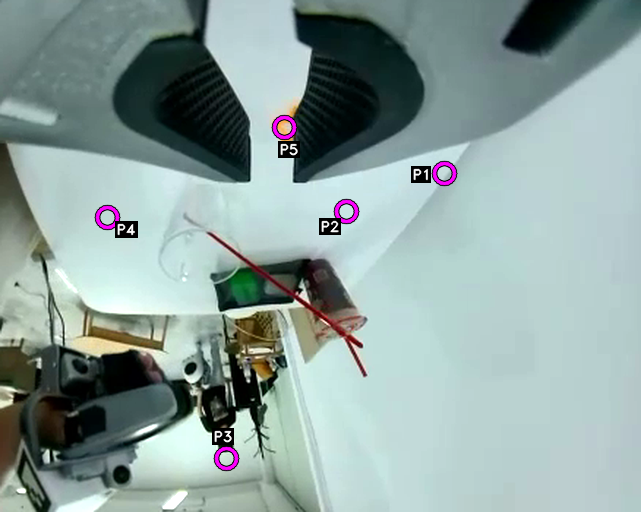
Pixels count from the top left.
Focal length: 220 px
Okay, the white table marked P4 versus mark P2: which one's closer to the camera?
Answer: white table marked P4
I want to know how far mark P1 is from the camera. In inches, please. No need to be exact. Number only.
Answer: 14
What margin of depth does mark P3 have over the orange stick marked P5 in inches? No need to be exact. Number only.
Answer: 115
